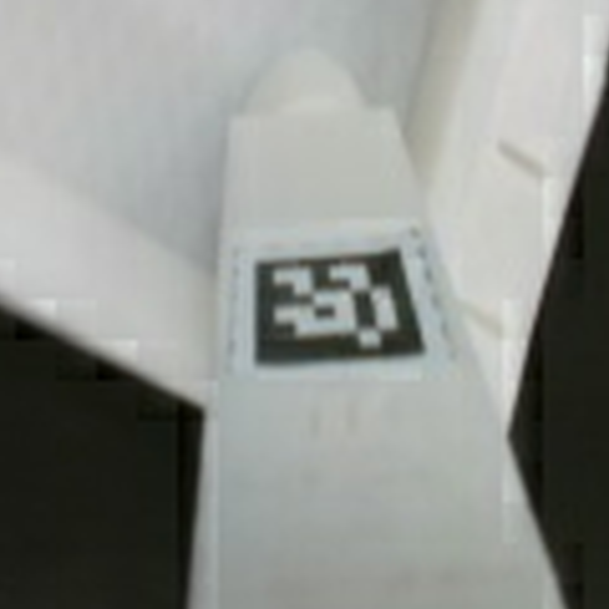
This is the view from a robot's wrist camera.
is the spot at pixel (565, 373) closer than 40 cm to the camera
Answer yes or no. Yes
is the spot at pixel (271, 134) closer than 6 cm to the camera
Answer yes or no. No
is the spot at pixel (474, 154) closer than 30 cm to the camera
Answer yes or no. Yes
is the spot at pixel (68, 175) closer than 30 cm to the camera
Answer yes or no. Yes
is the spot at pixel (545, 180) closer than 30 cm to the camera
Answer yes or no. Yes
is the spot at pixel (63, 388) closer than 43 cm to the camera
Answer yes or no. Yes
